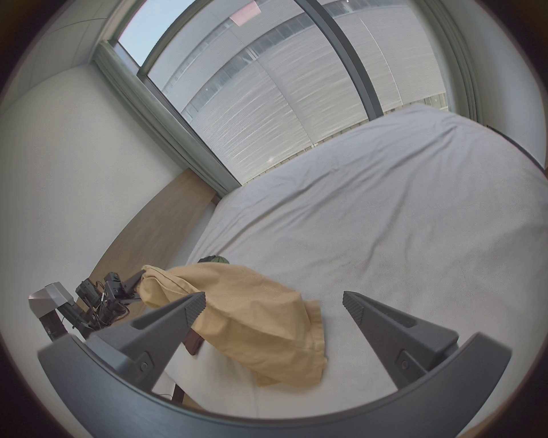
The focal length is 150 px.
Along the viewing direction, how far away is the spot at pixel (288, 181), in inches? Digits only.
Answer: 33.6
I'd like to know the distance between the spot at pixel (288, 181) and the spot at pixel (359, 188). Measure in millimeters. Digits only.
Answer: 449
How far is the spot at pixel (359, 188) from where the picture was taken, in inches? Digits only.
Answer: 18.7
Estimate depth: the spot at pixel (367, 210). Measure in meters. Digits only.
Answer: 0.397
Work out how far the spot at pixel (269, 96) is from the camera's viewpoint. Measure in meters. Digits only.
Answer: 0.951
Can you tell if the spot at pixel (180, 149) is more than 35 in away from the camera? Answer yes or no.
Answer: Yes.
